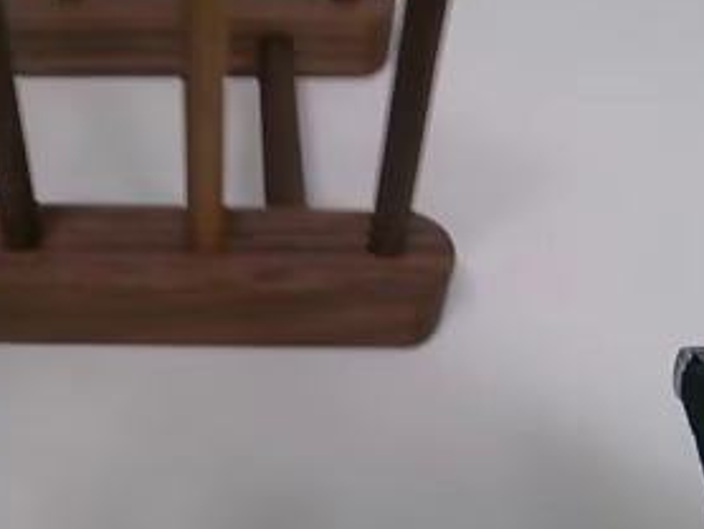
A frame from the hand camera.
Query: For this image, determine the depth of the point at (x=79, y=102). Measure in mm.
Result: 265 millimetres.
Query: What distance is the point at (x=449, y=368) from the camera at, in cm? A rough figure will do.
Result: 20 centimetres.
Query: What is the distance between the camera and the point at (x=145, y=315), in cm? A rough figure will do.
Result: 20 centimetres.
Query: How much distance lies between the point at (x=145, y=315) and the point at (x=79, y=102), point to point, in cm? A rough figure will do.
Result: 9 centimetres.
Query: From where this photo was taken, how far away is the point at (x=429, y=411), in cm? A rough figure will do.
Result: 20 centimetres.
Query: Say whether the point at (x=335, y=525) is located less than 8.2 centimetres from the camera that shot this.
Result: No.
